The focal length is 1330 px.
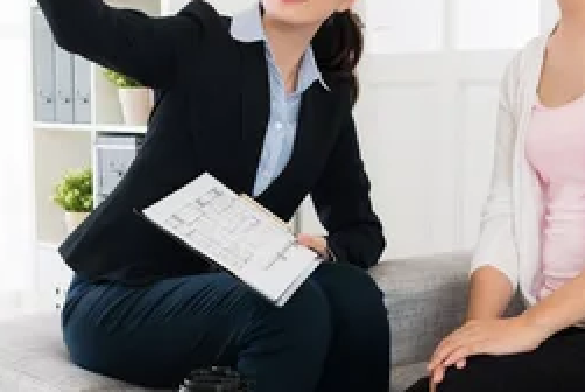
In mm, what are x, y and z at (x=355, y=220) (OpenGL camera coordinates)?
(109, -43, -2329)

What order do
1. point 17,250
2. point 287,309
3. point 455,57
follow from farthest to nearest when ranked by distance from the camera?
point 17,250, point 455,57, point 287,309

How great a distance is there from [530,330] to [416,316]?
437 mm

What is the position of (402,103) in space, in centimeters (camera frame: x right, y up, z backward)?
(29, 24, -353)

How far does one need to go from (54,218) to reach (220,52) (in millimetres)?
2058

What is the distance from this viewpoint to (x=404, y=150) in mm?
3513

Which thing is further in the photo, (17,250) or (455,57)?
(17,250)

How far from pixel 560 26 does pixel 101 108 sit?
6.10ft

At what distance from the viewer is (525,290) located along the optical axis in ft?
6.72

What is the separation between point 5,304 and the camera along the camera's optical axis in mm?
4057

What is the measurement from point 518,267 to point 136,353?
1.97 ft

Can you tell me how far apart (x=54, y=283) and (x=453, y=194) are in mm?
1319

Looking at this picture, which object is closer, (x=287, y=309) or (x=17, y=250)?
(x=287, y=309)

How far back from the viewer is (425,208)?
3.47m

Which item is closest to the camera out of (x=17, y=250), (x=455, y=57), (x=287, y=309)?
(x=287, y=309)

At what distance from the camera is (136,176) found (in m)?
2.10

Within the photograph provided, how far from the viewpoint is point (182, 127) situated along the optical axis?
209 cm

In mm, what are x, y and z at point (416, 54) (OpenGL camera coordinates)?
(317, 364, -3468)

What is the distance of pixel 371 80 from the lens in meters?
3.61

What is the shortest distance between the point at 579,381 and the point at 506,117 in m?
0.51

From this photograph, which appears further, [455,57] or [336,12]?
[455,57]

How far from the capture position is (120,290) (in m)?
2.03

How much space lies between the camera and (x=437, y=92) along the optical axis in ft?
11.2
